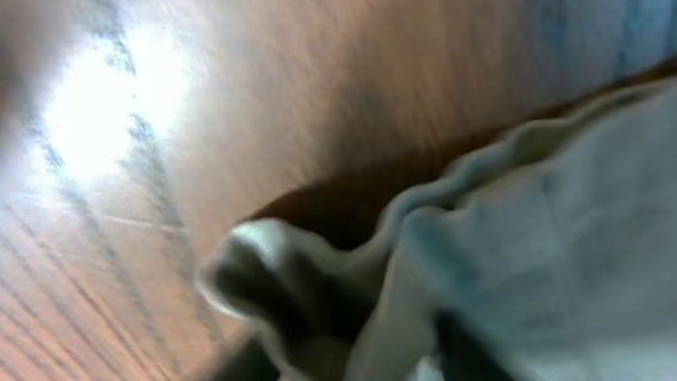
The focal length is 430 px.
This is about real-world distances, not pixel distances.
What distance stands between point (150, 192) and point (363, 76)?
4.3cm

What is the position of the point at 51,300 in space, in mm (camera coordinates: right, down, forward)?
(-60, 23, 93)

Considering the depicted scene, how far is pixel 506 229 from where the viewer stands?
72 mm

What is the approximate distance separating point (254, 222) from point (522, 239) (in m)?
0.048

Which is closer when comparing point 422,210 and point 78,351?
point 422,210

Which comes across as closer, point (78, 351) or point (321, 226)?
point (321, 226)

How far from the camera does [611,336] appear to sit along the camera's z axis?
0.284 ft

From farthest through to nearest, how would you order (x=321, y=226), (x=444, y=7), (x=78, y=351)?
(x=78, y=351)
(x=321, y=226)
(x=444, y=7)

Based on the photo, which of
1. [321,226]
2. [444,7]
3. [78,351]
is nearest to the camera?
[444,7]

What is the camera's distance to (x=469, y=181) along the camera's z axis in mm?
71

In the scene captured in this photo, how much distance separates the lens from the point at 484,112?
68 mm

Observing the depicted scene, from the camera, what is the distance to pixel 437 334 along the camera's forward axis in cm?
8.1

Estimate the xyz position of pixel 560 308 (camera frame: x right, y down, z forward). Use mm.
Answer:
(44, 23, 82)

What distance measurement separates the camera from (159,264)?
0.087m

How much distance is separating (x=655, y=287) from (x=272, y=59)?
0.268ft

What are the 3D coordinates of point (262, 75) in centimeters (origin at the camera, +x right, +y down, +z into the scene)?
(-1.2, -1.8, 6.5)

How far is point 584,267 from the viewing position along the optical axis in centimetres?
7.6

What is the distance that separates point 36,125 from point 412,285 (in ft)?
0.224

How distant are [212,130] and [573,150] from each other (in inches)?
2.30

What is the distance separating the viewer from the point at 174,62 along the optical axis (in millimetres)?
65

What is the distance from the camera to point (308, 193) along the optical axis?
7.7 centimetres

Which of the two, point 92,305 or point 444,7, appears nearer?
point 444,7

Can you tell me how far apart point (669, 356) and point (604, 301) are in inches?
1.11
